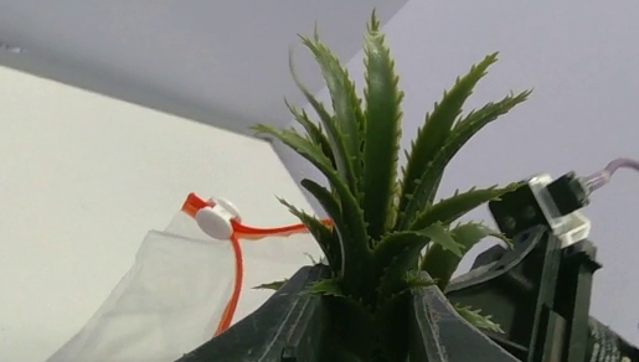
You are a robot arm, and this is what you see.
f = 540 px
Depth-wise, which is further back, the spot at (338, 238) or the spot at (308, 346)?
The spot at (338, 238)
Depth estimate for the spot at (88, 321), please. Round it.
45 centimeters
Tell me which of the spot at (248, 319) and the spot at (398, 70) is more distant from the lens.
The spot at (398, 70)
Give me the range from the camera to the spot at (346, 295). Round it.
13 centimeters
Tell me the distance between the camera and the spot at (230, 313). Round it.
57 centimeters
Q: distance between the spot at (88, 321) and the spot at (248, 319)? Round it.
40 centimeters
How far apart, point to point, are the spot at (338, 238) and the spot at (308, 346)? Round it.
3 centimeters
